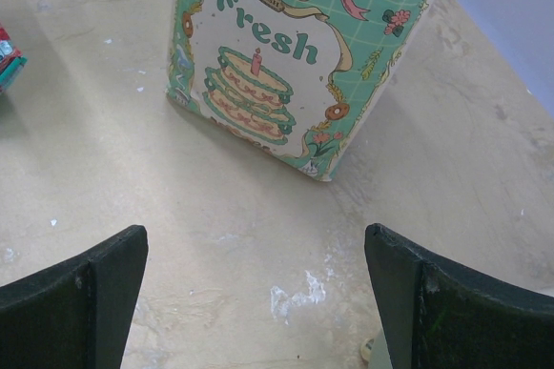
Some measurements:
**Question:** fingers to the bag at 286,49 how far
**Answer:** 15.8 cm away.

